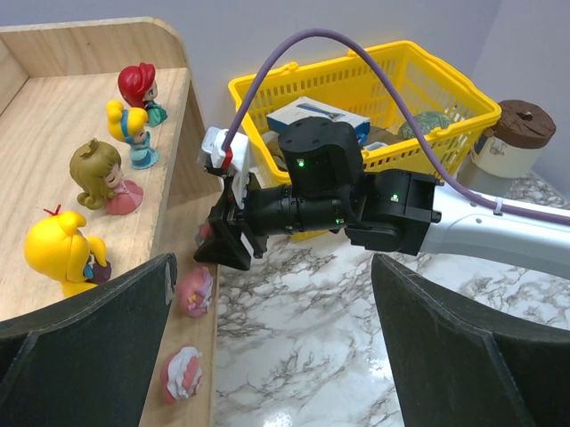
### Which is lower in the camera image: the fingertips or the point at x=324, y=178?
the fingertips

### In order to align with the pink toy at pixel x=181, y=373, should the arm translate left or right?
left

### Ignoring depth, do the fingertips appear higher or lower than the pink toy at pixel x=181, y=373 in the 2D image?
higher

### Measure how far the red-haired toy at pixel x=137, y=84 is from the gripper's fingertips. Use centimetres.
24.3 cm

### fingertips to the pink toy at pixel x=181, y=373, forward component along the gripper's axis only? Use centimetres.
2.1 cm

